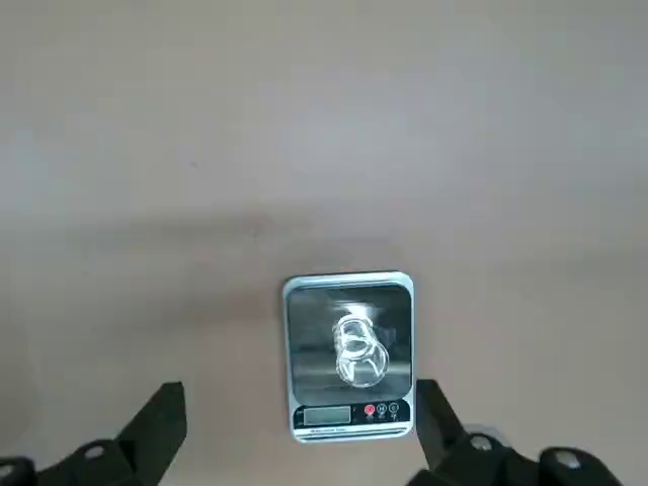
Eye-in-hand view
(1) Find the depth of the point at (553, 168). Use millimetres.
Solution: approx. 444 mm
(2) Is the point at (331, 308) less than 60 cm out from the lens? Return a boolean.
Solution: true
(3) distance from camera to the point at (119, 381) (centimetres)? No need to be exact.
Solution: approx. 45 cm
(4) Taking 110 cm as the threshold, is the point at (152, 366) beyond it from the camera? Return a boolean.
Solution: false
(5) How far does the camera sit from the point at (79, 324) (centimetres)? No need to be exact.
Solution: approx. 44 cm
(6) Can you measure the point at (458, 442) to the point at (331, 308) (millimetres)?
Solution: approx. 336 mm
